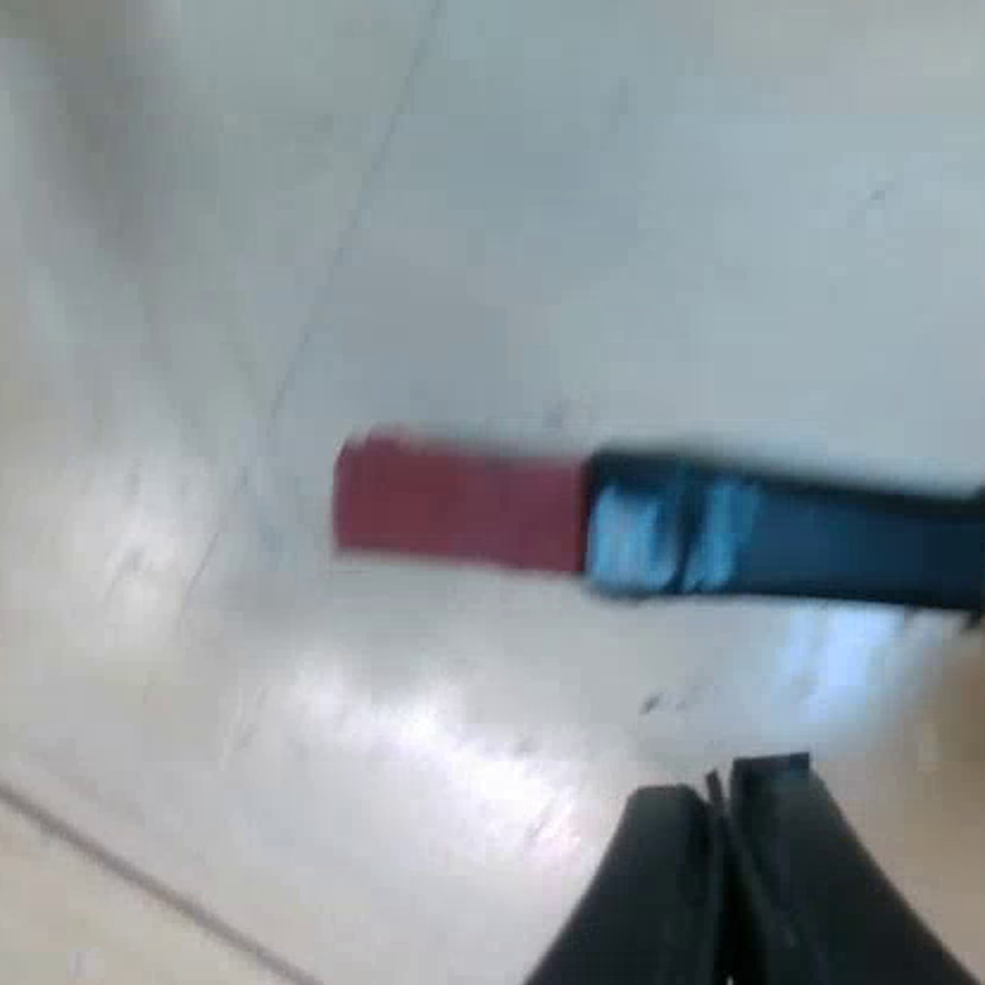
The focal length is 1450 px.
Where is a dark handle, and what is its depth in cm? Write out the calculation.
Pixel: (684, 526)
Edge pixels: (786, 596), (793, 478)
Size in the image = sqrt((793 - 786)^2 + (596 - 478)^2) = 118 px
Physical size: about 2.0 cm
Depth = focal length * physical size / size in the image = 1450 * 2.0 / 118 = 24.6 cm
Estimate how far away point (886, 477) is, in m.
0.265
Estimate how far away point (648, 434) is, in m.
0.274
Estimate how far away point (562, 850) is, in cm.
27.7
